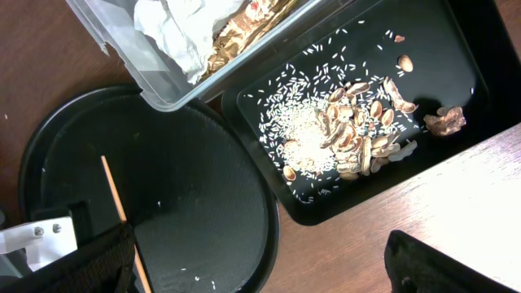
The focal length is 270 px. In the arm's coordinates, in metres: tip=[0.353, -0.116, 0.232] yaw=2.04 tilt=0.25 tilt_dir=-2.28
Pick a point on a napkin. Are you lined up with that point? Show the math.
Napkin: pixel (176, 32)
Spot straight below the gripper: (277, 136)
Gap right in the image ≈ -0.104 m
Gap up in the image ≈ 0.112 m
Image right, in the arm's axes = (cos(yaw), sin(yaw)) = (cos(2.04), sin(2.04)) = (-0.452, 0.892)
Image up, in the arm's axes = (-sin(yaw), cos(yaw)) = (-0.892, -0.452)
Move = gap right × image right + gap up × image up = -0.104 × (-0.452, 0.892) + 0.112 × (-0.892, -0.452) = (-0.053, -0.143) m
Goal = tip + move = (0.353, -0.116) + (-0.053, -0.143) = (0.300, -0.259) m
Length of the move = √((-0.053)² + (-0.143)²) = 0.153 m
Lined up (within 0.02 m)? 0.153 ≥ 0.02, so no
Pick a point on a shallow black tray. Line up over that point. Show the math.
Shallow black tray: pixel (456, 49)
Spot straight below the gripper: (277, 136)
Gap right in the image ≈ 0.194 m
Gap up in the image ≈ 0.101 m
Image right, in the arm's axes = (cos(yaw), sin(yaw)) = (cos(2.04), sin(2.04)) = (-0.452, 0.892)
Image up, in the arm's axes = (-sin(yaw), cos(yaw)) = (-0.892, -0.452)
Move = gap right × image right + gap up × image up = 0.194 × (-0.452, 0.892) + 0.101 × (-0.892, -0.452) = (-0.178, 0.127) m
Goal = tip + move = (0.353, -0.116) + (-0.178, 0.127) = (0.175, 0.011) m
Length of the move = √((-0.178)² + 0.127²) = 0.219 m
Already lined up (within 0.02 m)? 0.219 ≥ 0.02, so no
